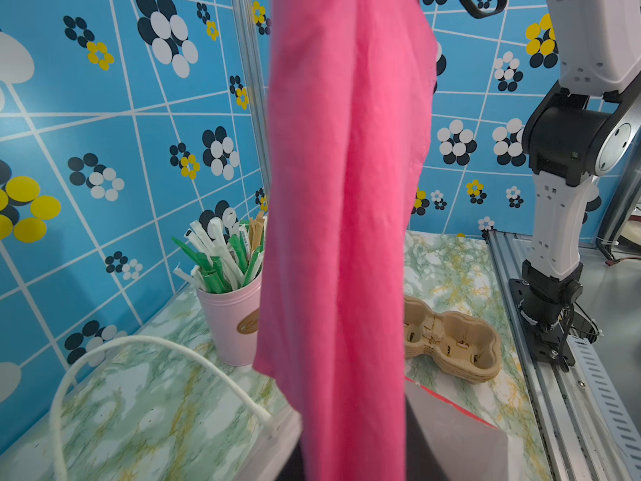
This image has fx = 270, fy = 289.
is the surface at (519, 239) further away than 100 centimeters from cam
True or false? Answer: False
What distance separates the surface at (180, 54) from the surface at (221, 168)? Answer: Around 26.0 centimeters
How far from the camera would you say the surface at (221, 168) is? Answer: Around 78.3 centimeters
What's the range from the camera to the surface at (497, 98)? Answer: Around 60.7 centimeters
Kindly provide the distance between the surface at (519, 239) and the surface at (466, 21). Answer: Around 55.4 centimeters
